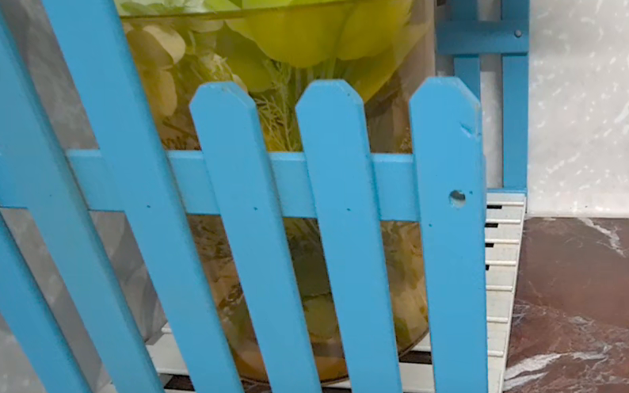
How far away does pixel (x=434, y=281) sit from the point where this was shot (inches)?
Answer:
7.1
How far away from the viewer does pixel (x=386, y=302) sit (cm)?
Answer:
19.3
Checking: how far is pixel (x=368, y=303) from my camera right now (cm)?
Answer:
19.5
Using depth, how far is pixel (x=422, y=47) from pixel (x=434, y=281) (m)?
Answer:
0.124
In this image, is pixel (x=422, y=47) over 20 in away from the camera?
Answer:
no
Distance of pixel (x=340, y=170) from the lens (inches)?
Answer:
7.1
